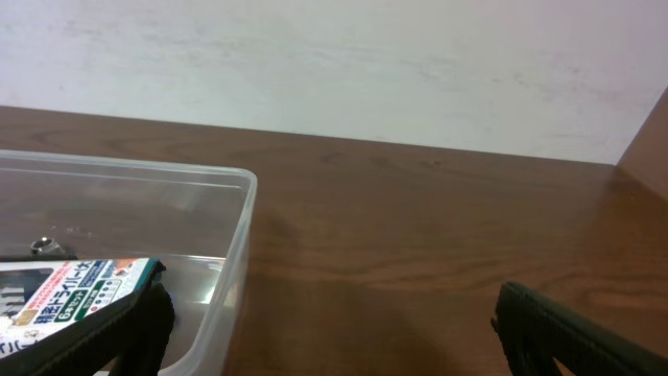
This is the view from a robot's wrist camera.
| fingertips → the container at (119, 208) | 11.3 inches |
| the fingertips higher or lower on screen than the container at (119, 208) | lower |
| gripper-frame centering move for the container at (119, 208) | 7.6 inches left, 2.9 inches down |
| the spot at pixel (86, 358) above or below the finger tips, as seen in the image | below |
